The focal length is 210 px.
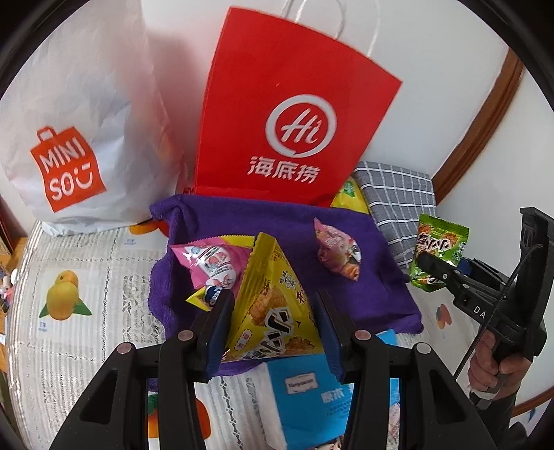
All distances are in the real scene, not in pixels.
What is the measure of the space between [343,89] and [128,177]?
0.250 metres

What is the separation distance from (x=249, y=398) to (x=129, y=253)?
8.34 inches

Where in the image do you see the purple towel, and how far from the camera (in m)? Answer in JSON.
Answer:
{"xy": [381, 294], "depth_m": 0.295}

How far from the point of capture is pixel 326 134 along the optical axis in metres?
0.231

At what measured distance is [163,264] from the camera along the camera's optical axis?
0.630ft

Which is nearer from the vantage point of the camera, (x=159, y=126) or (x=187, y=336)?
(x=187, y=336)

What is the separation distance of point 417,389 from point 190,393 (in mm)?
70

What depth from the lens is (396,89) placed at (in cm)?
18.8

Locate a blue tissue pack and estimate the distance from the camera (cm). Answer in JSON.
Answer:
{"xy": [305, 398], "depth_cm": 13.0}

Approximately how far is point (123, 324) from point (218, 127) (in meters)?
0.230

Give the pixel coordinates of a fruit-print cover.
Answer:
(69, 329)

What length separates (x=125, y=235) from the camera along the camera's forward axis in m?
0.229

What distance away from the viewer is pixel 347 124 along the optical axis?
0.730ft

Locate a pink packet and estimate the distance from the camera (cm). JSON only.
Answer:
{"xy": [208, 263], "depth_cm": 17.2}

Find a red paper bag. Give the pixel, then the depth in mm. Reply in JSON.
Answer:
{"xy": [291, 114], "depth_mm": 202}

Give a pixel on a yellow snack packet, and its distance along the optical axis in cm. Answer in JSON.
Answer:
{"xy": [274, 312], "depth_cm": 8.5}

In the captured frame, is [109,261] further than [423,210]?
No

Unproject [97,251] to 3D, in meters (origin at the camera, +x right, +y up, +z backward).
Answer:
(-0.222, -0.014, -0.200)

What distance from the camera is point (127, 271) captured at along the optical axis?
202 millimetres

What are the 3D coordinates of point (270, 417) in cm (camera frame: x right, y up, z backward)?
(-0.3, -14.7, -13.1)

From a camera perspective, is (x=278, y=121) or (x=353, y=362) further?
(x=278, y=121)

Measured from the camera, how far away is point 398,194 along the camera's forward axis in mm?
418

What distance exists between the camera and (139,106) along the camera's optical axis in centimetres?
13.7
